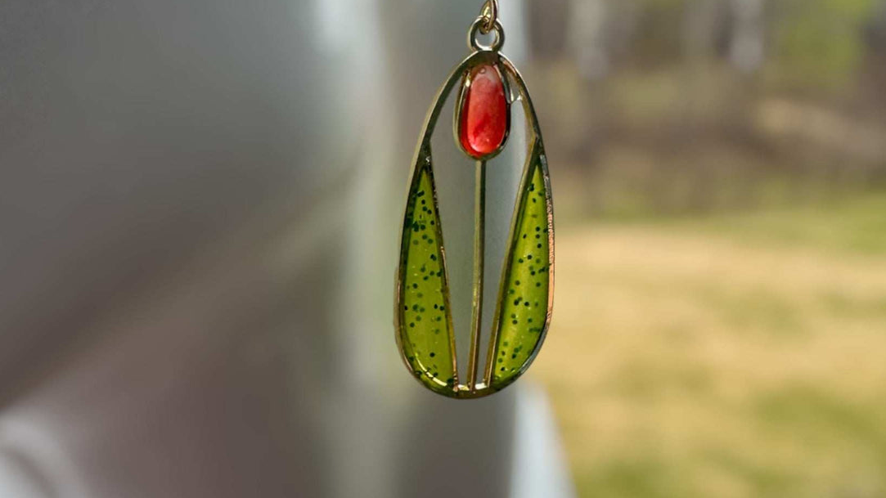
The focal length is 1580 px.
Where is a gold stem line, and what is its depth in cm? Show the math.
Pixel: (477, 273)
Edge pixels: (473, 389), (481, 159)
Size in pixels = sqrt((481 - 473)**2 + (389 - 159)**2) = 230 px
Real size ~ 1.9 cm
Distance = focal length * real size / size in pixels = 1580 * 1.9 / 230 = 13.1 cm
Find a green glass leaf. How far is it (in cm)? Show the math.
Pixel: (425, 286)
Edge pixels: (419, 154), (435, 390)
Size in pixels = sqrt((435 - 419)**2 + (390 - 154)**2) = 237 px
Real size ~ 1.9 cm
Distance = focal length * real size / size in pixels = 1580 * 1.9 / 237 = 12.7 cm
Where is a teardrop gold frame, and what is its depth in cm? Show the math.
Pixel: (527, 171)
Edge pixels: (471, 395), (492, 51)
Size in pixels = sqrt((492 - 471)**2 + (395 - 51)**2) = 345 px
Real size ~ 2.8 cm
Distance = focal length * real size / size in pixels = 1580 * 2.8 / 345 = 12.8 cm
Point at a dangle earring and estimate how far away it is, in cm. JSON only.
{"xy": [527, 213], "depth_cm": 13.3}
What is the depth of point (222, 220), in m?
0.120
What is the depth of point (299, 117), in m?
0.118
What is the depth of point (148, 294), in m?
0.122
